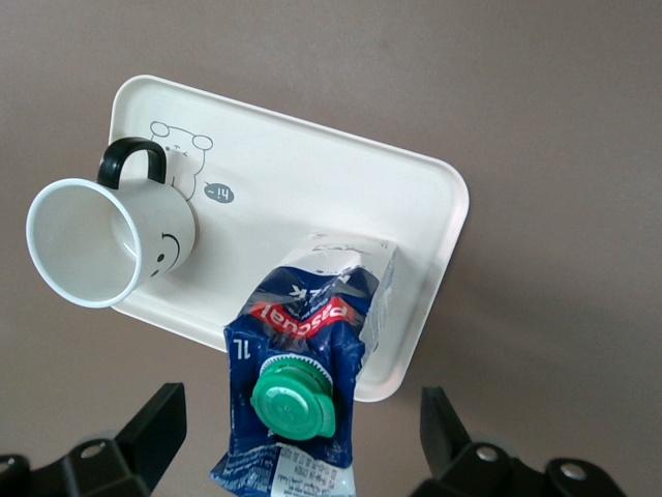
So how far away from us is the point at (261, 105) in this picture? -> 0.326m
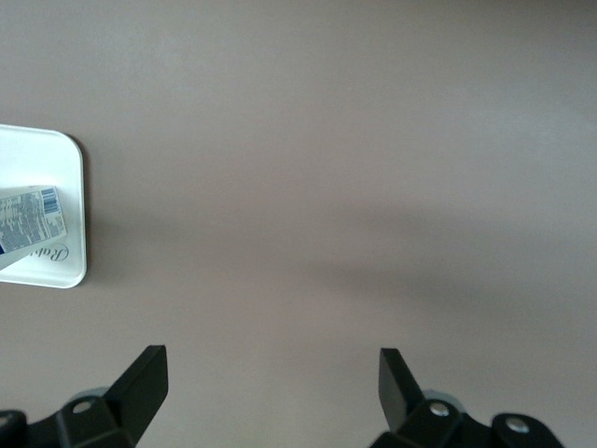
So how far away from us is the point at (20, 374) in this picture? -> 0.567m
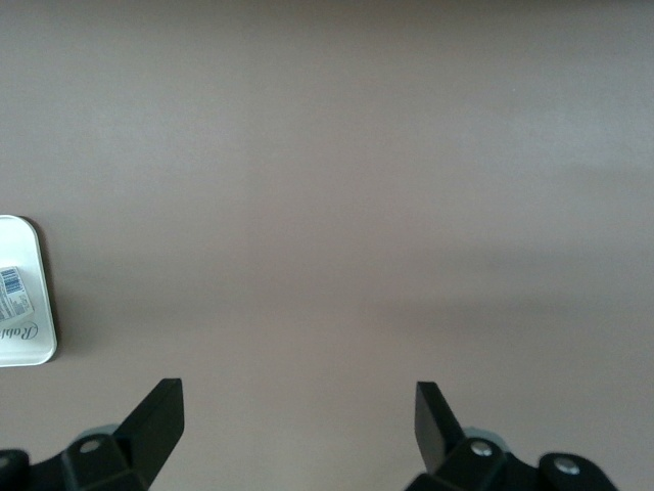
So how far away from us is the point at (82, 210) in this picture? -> 0.546m
